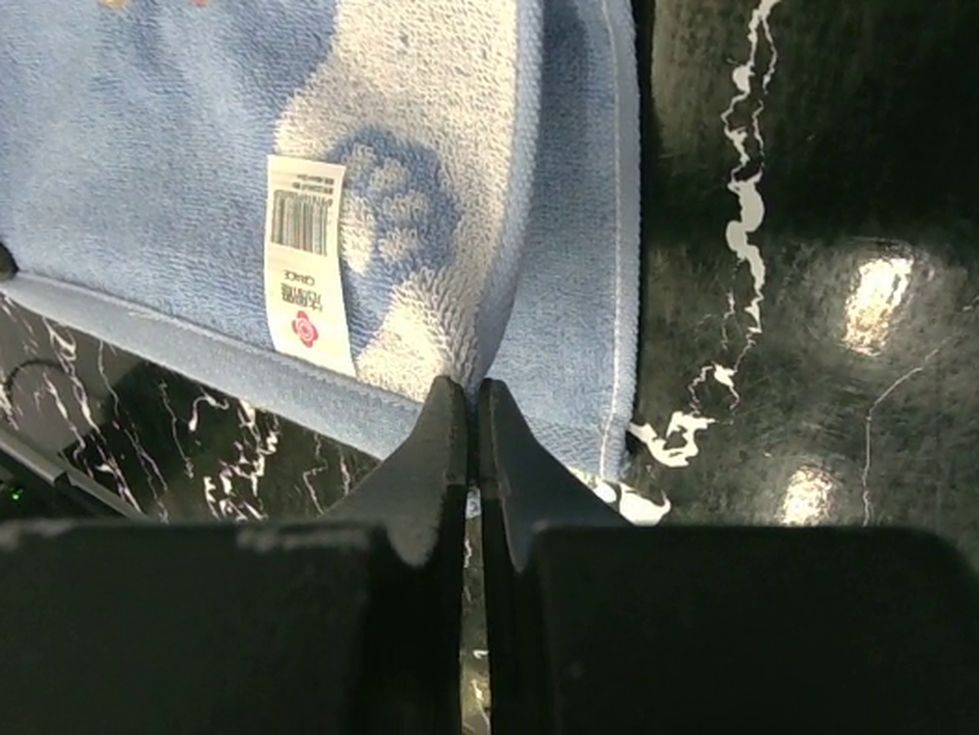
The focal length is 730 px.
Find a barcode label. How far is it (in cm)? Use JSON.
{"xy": [300, 213], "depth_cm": 19.3}
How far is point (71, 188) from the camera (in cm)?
24.1
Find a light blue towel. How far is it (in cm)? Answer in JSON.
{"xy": [138, 19], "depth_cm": 20.6}
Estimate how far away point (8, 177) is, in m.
0.258
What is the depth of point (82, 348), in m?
0.386
